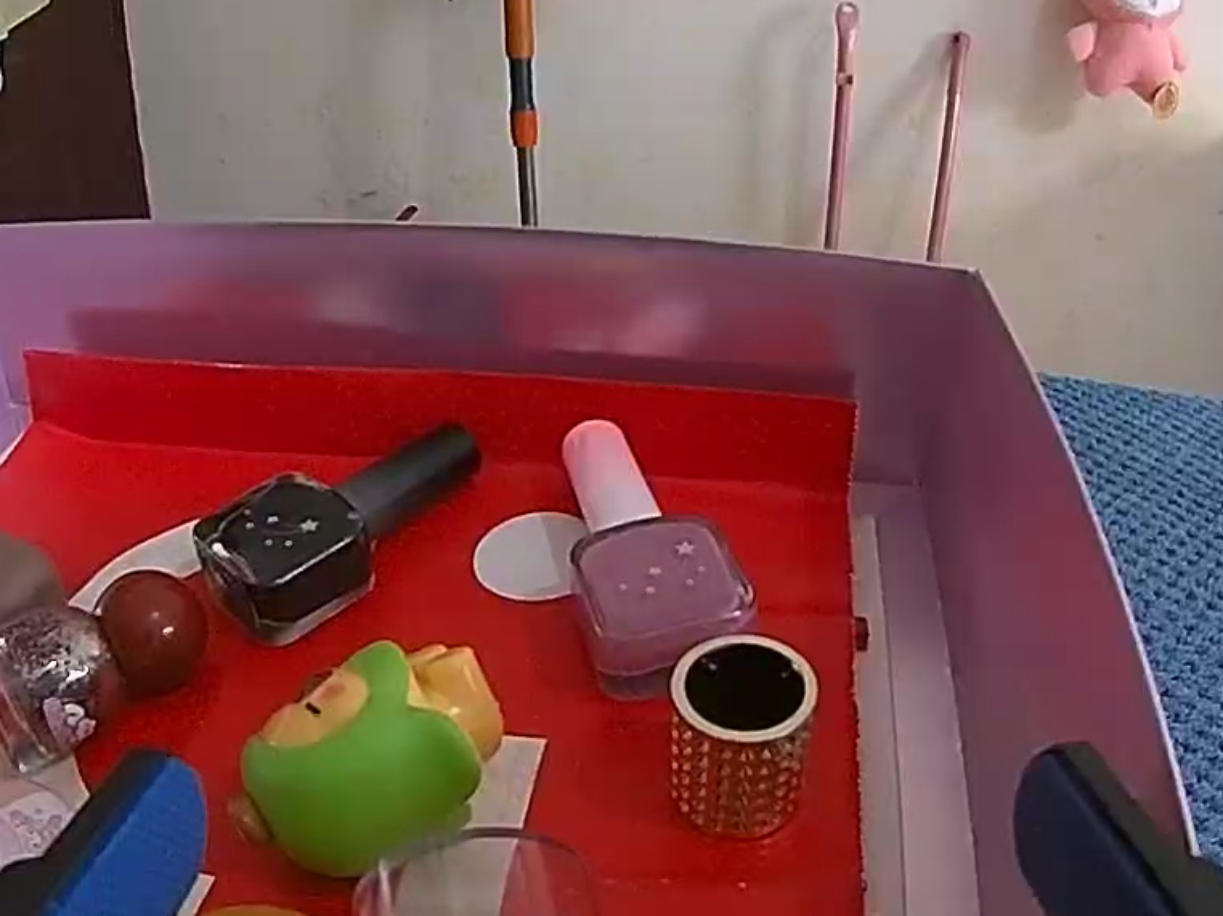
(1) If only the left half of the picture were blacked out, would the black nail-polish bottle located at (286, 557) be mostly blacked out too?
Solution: yes
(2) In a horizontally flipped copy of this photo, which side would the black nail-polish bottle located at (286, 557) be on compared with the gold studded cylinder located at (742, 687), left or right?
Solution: right
